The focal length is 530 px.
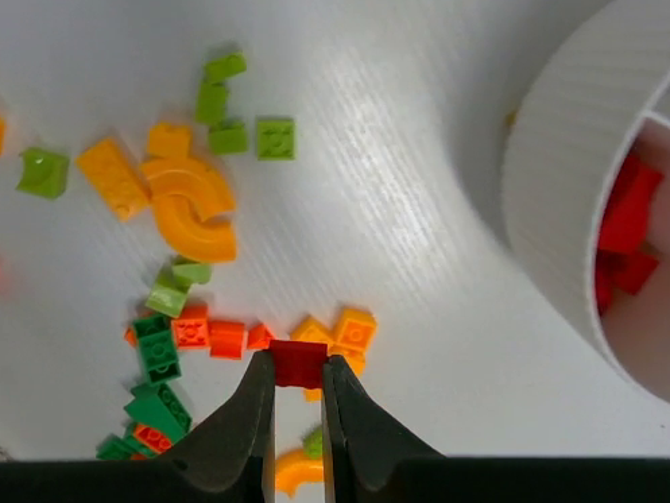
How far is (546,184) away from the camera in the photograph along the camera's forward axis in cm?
17.7

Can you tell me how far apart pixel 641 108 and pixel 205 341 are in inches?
7.52

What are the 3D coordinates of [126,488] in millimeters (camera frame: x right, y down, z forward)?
(-13, 15, 31)

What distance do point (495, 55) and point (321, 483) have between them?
0.787 feet

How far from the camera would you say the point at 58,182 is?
0.215m

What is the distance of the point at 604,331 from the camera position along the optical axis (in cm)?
21.8

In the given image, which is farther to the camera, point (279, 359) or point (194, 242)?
point (194, 242)

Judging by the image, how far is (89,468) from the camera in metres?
0.032

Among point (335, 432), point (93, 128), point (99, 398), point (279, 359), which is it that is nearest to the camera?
point (335, 432)

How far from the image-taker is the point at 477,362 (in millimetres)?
280

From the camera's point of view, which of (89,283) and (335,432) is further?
(89,283)

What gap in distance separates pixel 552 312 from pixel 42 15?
0.263m

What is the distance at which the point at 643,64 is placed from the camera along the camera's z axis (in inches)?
5.90

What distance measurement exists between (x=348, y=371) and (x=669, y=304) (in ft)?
0.465

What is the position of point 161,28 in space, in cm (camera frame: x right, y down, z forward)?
(-6.8, -8.6, 20.7)

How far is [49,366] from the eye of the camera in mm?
256

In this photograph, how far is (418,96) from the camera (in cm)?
22.7

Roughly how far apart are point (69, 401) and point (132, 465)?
0.889 ft

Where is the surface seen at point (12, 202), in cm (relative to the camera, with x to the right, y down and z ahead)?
(-14.0, -2.1, 22.5)

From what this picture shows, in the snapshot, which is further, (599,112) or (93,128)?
(93,128)

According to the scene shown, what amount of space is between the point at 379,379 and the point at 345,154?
0.120 meters

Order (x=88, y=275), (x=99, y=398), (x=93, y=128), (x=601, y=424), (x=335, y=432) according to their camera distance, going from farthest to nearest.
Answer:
(x=601, y=424) → (x=99, y=398) → (x=88, y=275) → (x=93, y=128) → (x=335, y=432)

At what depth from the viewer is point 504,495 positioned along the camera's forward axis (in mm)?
32
